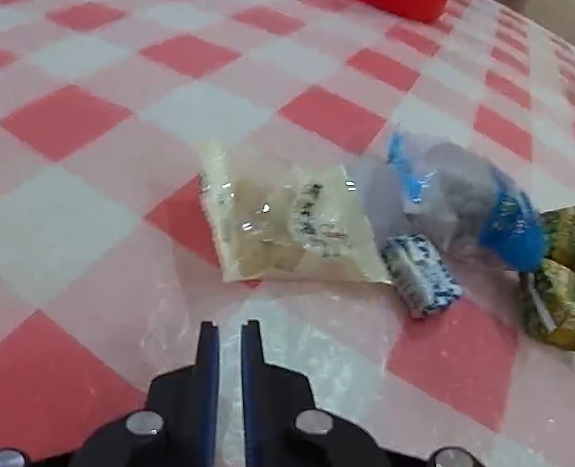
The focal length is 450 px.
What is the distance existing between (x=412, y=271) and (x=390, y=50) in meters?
0.283

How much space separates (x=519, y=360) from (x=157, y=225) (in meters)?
0.169

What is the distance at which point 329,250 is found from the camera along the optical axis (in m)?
0.185

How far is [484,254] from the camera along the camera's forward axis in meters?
0.194

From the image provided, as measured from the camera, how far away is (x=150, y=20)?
1.068 ft

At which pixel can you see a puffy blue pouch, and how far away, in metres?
(460,199), 0.189 metres

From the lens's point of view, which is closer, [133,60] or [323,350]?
[323,350]

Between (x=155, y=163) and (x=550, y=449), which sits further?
(x=155, y=163)

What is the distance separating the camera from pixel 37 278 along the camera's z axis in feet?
0.483

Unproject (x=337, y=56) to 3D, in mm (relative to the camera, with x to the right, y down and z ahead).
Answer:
(43, -142, 343)

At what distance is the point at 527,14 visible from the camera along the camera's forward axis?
1.135m

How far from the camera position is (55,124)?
20.9 centimetres

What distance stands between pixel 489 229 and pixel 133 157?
0.557ft

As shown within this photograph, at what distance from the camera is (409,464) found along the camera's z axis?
0.230ft

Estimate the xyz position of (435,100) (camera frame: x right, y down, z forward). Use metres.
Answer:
(0.119, -0.103, 0.332)

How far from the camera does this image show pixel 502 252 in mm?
189

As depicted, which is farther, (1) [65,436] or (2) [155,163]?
(2) [155,163]

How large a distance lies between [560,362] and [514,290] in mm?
44
